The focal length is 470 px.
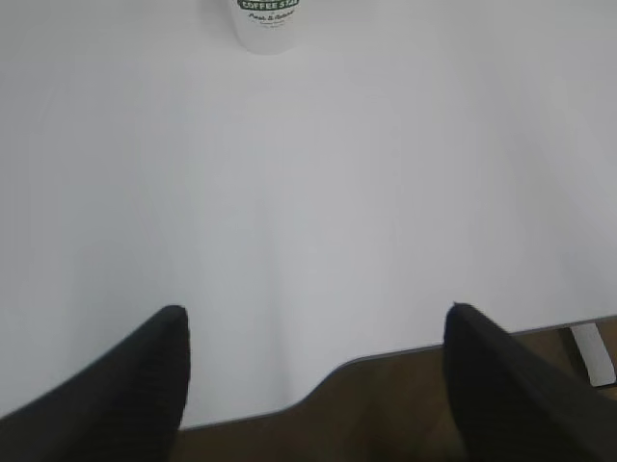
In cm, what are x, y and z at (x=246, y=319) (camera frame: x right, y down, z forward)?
(-4.3, 7.2, 33.0)

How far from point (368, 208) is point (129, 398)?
30.7 cm

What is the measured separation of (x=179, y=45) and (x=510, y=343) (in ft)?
1.398

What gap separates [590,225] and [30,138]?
17.90 inches

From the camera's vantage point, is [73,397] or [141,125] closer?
[73,397]

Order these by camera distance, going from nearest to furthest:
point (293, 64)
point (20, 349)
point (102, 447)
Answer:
point (102, 447) → point (20, 349) → point (293, 64)

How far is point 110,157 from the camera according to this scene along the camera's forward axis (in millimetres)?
384

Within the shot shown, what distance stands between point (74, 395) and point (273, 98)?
1.215ft

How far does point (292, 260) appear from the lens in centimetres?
35.2

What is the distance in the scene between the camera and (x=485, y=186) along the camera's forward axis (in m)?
0.392

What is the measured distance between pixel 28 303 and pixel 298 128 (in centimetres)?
24.2

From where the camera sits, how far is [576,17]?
49.3cm

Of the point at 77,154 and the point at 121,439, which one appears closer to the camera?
the point at 121,439

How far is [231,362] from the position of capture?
1.040 feet

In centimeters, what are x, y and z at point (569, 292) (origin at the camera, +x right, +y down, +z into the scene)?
(19.3, 5.7, 35.4)

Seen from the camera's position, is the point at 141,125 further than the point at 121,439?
Yes

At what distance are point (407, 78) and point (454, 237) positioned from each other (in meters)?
0.163

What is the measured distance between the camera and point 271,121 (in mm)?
411

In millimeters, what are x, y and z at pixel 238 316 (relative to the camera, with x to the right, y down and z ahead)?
(-49, 70, 331)

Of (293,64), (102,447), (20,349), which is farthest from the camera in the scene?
(293,64)

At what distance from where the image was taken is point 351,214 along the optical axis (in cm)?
37.3

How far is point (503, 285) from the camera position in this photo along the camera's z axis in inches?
13.90

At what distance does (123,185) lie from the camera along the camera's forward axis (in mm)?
373
